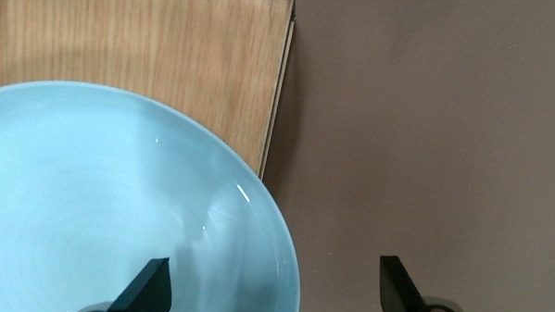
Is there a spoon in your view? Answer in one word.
No
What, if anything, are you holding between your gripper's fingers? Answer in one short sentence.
I'm not holding anything between my fingers.
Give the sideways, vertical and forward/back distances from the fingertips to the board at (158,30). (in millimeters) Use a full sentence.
Reaching the board at (158,30) means the fingers travel 49 millimetres left, 104 millimetres up and 0 millimetres forward.
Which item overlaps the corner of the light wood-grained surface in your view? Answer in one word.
Plate
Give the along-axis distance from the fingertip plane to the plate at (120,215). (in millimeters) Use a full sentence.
Measured along the approach axis, the fingertips are short of the plate at (120,215) by 6 millimetres.
